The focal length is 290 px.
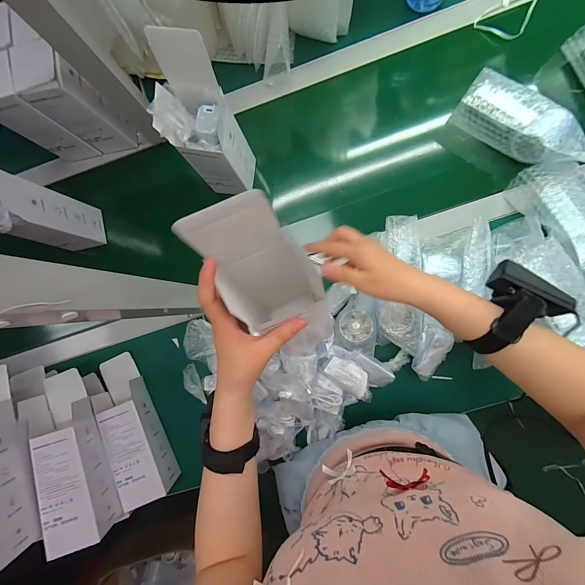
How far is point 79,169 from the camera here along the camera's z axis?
0.621 m

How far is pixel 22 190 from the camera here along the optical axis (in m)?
0.400

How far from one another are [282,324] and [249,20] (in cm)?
48.5

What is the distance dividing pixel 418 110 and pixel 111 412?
106.7 cm

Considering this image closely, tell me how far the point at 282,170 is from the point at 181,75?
0.755m

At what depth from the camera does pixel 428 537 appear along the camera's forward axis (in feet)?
0.596

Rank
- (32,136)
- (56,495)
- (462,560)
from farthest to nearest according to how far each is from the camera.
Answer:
1. (32,136)
2. (56,495)
3. (462,560)

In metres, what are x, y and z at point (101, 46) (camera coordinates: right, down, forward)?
(-0.268, -0.345, 0.403)

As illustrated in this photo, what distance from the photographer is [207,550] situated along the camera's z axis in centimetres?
29.1

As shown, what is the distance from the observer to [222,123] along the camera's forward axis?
1.225 feet

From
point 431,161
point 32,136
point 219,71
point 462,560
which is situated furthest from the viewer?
point 431,161

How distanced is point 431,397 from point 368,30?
68.1 cm

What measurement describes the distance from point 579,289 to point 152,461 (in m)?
0.662

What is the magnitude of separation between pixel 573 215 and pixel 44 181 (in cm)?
92.2

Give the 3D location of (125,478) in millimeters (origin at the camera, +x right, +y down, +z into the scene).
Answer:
(-269, 300, 462)

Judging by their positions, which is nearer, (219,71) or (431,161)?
(219,71)

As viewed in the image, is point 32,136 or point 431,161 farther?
point 431,161

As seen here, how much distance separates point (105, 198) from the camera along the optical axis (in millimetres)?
765

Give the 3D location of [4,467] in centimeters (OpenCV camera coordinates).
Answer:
(-38.2, 23.2, 38.0)

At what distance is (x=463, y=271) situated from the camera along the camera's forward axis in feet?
1.417

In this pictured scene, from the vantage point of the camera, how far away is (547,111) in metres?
0.444

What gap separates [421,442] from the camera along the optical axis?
0.369m

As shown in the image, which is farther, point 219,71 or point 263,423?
point 219,71
